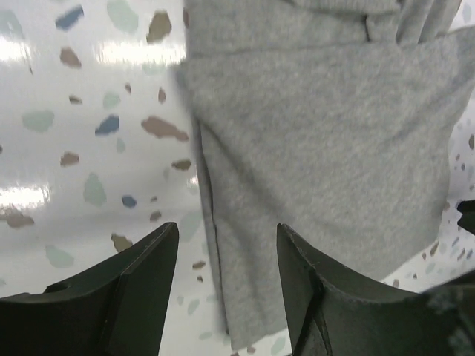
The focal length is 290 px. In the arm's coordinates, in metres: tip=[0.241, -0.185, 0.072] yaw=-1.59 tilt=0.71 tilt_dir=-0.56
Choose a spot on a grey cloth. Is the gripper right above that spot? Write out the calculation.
Grey cloth: pixel (323, 124)
Where the gripper would land: (192, 194)
Error right in the picture: about 0.092 m
Error up in the picture: about 0.049 m
Picture right, in the arm's axes = (cos(yaw), sin(yaw)) = (cos(-1.59), sin(-1.59)) = (-0.019, -1.000)
Picture up, in the arm's axes = (-sin(yaw), cos(yaw)) = (1.000, -0.019)
Move = error right * picture right + error up * picture up = 0.092 * (-0.019, -1.000) + 0.049 * (1.000, -0.019) = (0.047, -0.093) m
New position = tip + move = (0.241, -0.185) + (0.047, -0.093) = (0.288, -0.278) m
Length of the move = sqrt(0.047^2 + (-0.093)^2) = 0.104 m
Lined up (within 0.02 m)? 0.104 >= 0.02, so no
